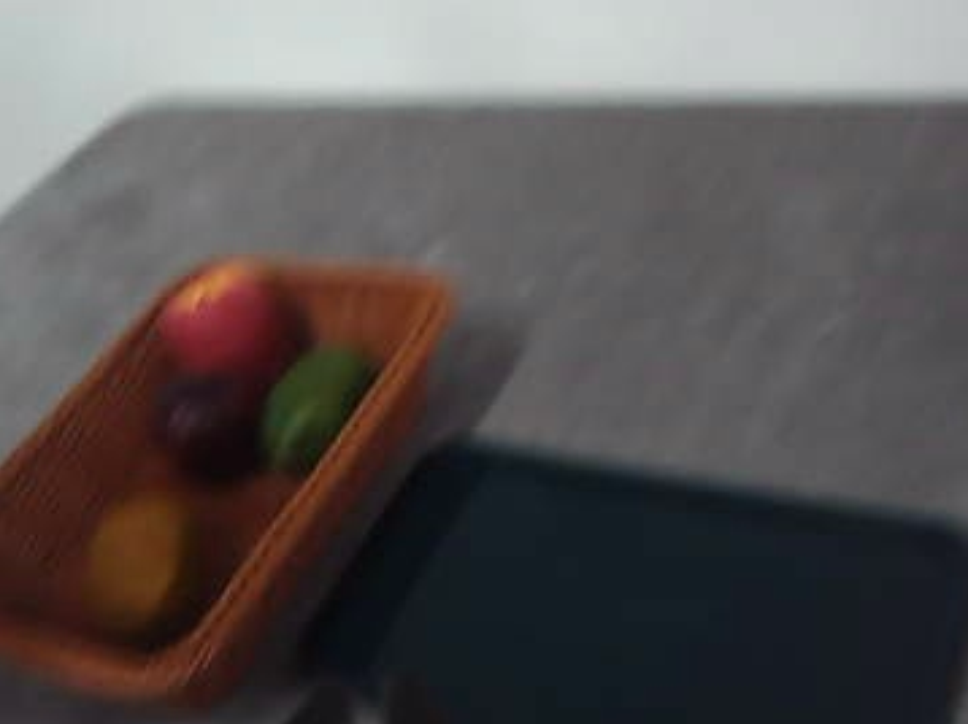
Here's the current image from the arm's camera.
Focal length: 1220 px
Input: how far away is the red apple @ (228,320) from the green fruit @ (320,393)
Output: Around 84 millimetres.
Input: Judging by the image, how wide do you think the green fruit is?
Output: Around 40 millimetres across.
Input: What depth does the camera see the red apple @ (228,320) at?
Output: The depth is 666 millimetres.
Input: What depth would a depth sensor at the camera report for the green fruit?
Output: The depth is 615 millimetres.
